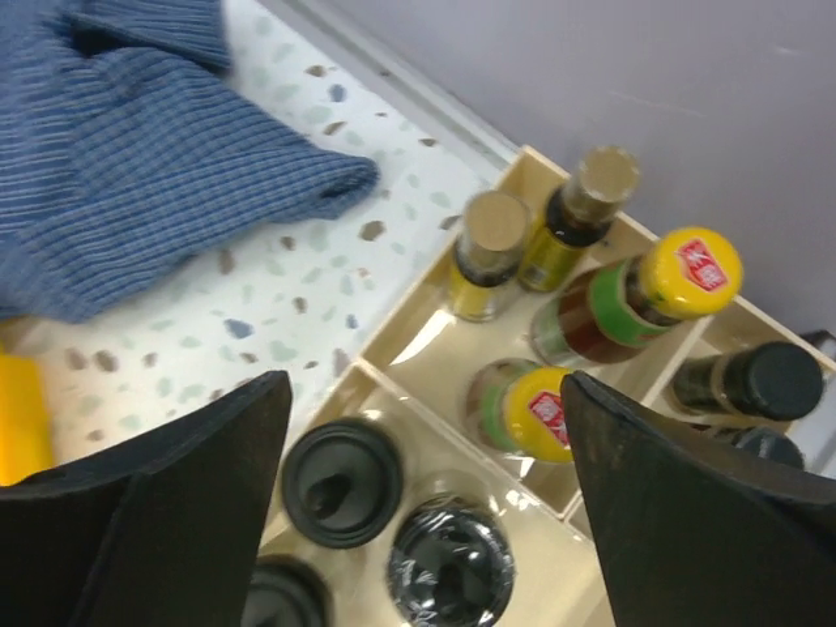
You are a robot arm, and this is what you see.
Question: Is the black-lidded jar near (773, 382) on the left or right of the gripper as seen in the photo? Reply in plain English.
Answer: Relative to the end effector, the black-lidded jar near (773, 382) falls on the right.

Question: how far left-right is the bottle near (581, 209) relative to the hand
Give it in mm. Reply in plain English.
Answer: The horizontal offset in the image from the tool tip to the bottle near (581, 209) is 73 mm right.

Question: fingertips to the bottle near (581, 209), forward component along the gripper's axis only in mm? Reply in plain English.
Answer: The fingertips would draw even with the bottle near (581, 209) after a forward move of 112 mm.

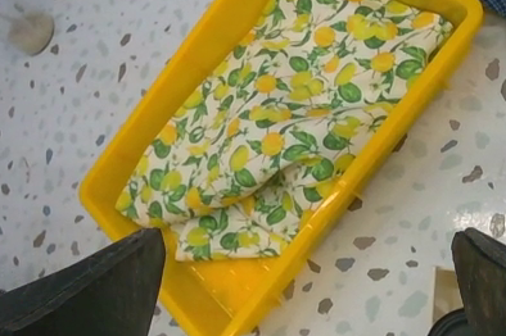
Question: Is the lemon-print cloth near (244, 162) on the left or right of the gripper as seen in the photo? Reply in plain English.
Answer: Relative to the end effector, the lemon-print cloth falls on the left.

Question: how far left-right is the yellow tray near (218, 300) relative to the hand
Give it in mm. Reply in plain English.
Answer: The horizontal offset in the image from the tool tip to the yellow tray is 90 mm left.

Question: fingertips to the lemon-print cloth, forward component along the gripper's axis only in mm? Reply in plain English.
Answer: The fingertips would draw even with the lemon-print cloth after a forward move of 213 mm.

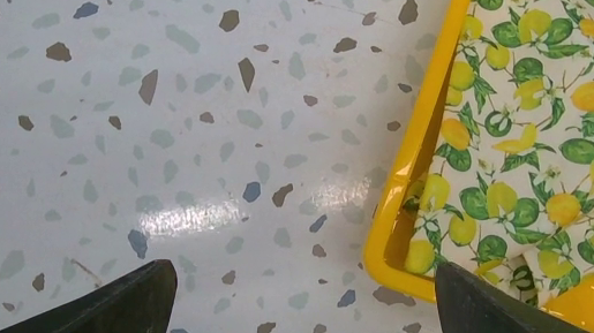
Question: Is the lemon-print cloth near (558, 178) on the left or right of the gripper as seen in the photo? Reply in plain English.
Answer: Relative to the end effector, the lemon-print cloth falls on the right.

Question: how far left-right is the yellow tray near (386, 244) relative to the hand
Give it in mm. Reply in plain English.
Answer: The horizontal offset in the image from the tool tip to the yellow tray near (386, 244) is 43 mm right.

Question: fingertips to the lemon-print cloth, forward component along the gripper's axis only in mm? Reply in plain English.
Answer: The fingertips would draw even with the lemon-print cloth after a forward move of 123 mm.

